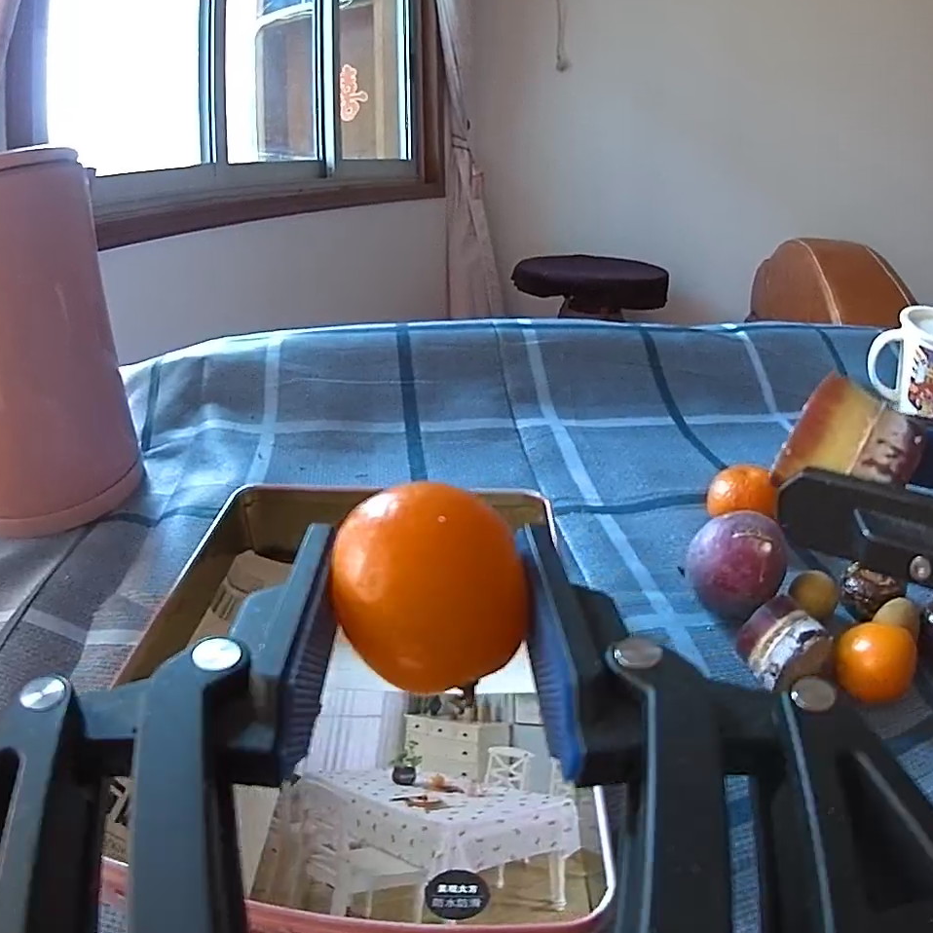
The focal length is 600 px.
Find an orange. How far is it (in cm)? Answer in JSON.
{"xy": [431, 606], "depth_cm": 9.1}
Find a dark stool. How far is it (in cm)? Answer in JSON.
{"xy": [593, 284], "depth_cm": 204.0}
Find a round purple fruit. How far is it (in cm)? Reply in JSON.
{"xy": [734, 566], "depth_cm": 22.5}
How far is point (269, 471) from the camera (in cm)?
37.8
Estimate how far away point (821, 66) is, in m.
1.800
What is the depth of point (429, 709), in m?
0.204
